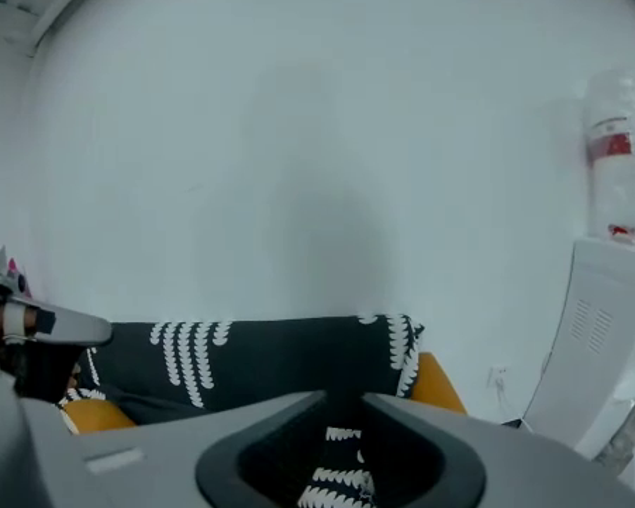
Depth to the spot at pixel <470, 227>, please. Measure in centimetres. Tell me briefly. Approximately 43.4 centimeters.
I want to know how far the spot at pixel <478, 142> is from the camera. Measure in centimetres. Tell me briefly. 40.5 centimeters.
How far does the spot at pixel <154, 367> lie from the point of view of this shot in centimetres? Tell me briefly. The spot at pixel <154, 367> sits about 54.8 centimeters away.
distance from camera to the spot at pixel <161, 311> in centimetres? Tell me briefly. About 61.1 centimeters from the camera.
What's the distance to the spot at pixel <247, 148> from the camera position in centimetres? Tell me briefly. It's about 49.9 centimeters away.
